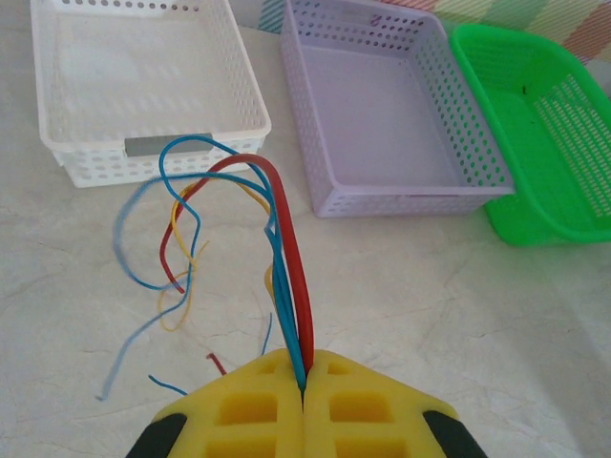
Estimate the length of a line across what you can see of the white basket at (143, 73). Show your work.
Real span ~ 20.8 cm
Edges: (37, 95), (254, 79)
Span in the image = sqrt((254 - 37)**2 + (95 - 79)**2) = 218 px
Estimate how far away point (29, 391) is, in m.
0.30
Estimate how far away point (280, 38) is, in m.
0.55
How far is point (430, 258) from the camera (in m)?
0.47
